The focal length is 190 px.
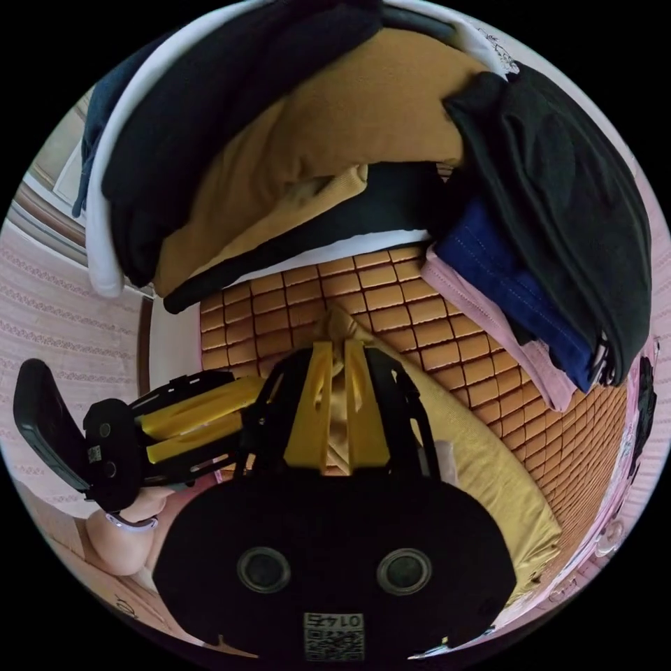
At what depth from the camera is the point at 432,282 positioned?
18.4 centimetres

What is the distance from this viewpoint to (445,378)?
170 millimetres

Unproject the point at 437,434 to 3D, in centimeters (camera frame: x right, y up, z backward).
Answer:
(9.7, -8.8, -16.0)

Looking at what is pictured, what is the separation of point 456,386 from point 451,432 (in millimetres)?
45

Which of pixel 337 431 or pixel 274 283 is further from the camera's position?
pixel 274 283

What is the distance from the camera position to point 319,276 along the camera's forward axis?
0.20 meters

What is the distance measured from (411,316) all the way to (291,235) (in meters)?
0.14

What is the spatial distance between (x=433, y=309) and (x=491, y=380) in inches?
3.87

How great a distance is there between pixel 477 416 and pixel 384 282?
6.68 inches

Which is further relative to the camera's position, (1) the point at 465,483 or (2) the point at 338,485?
(1) the point at 465,483

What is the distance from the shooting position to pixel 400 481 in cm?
4.7

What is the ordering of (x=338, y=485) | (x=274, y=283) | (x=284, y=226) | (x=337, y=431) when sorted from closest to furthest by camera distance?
(x=338, y=485) → (x=284, y=226) → (x=337, y=431) → (x=274, y=283)

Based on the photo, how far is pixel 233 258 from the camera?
16.9 centimetres

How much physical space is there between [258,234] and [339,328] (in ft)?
0.37

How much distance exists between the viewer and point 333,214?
143 millimetres

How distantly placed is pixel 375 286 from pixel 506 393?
0.607 feet

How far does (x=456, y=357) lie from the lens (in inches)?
6.79

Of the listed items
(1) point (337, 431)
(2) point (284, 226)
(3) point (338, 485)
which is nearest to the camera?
(3) point (338, 485)

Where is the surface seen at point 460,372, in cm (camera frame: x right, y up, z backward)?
(12.2, -3.1, -16.9)

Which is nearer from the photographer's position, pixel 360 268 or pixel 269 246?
pixel 269 246

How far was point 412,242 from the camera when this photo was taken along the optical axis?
0.630 feet

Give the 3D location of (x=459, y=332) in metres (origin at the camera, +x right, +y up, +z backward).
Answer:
(0.125, 0.010, -0.176)

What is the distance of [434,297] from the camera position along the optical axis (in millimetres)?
186
